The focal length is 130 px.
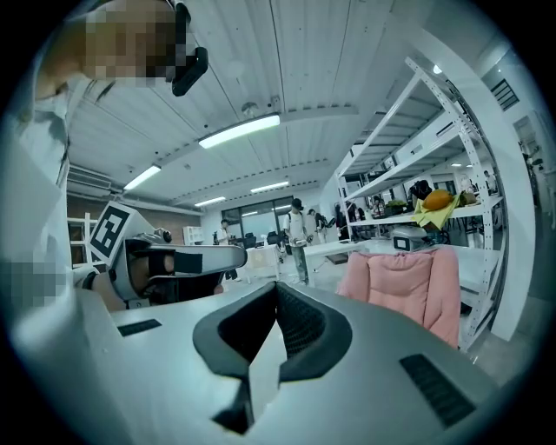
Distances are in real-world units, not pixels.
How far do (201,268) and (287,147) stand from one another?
3.033 meters

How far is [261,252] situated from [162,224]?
3326 millimetres

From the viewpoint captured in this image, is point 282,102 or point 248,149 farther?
point 248,149

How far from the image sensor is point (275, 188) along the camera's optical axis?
441.5cm

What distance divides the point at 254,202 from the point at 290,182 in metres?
1.359

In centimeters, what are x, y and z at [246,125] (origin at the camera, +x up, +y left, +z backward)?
(121.4, 40.7, -144.8)

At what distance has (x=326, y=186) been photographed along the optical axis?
446.6 centimetres

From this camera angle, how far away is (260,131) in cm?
204.8

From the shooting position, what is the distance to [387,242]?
4.687 ft

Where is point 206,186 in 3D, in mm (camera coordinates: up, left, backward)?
(1029, 2175, -3639)

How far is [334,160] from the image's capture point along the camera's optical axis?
336.3 cm

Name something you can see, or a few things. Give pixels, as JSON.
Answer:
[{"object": "chair", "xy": [404, 287]}]

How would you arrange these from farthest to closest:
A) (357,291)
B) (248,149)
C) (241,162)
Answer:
(241,162)
(248,149)
(357,291)

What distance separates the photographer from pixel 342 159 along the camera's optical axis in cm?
311.4

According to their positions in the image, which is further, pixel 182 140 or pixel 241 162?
pixel 241 162

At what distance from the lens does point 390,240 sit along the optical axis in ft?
4.963

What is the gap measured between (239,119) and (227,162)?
1273mm

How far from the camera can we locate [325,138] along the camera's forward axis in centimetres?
247.0
